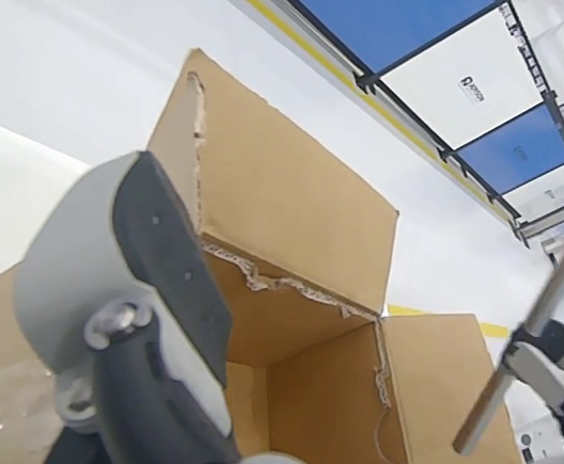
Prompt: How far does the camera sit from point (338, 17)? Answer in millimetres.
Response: about 2838 millimetres

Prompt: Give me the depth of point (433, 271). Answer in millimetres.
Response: about 3051 millimetres

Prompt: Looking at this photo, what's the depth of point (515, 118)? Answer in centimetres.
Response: about 398.0 centimetres

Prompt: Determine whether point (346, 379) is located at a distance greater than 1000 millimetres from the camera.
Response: no

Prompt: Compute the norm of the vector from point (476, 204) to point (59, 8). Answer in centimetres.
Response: about 406.4 centimetres

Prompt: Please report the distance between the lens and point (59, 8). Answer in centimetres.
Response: about 150.2 centimetres

